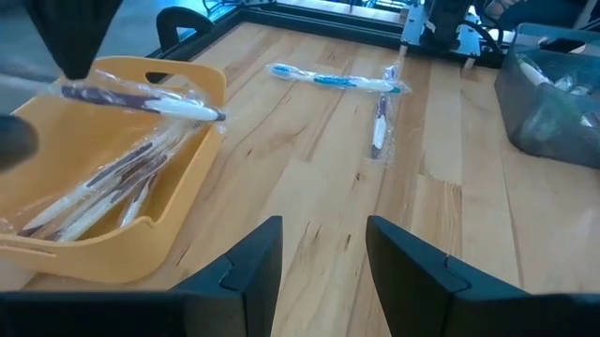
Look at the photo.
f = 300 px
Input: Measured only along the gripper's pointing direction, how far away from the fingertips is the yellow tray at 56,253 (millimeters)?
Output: 49 millimeters.
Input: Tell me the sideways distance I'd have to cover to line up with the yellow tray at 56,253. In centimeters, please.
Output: 15.1 centimeters to the left.
